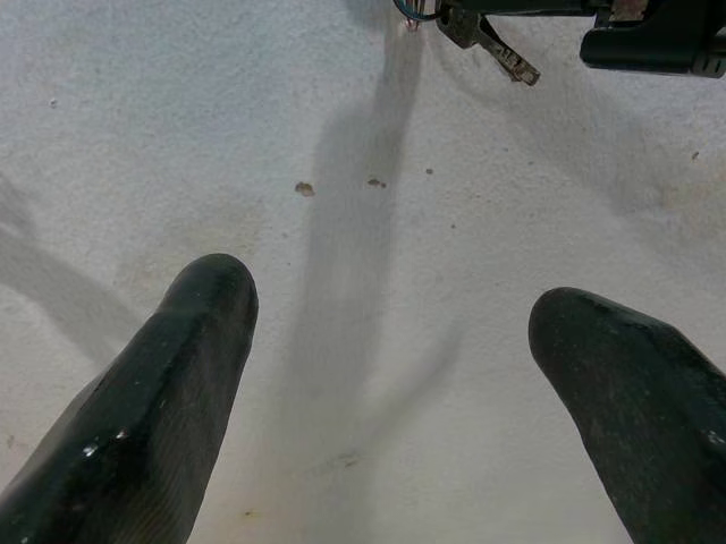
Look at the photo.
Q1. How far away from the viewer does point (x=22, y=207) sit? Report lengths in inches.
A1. 7.9 inches

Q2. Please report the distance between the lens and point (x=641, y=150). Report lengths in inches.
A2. 9.4 inches

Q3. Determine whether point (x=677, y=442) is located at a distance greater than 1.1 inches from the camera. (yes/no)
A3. Yes

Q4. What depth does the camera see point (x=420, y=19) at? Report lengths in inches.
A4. 7.5 inches

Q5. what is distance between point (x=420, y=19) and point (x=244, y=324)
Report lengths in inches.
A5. 6.2 inches

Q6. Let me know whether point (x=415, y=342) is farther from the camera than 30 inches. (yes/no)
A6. No

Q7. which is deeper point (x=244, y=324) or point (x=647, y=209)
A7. Point (x=647, y=209)

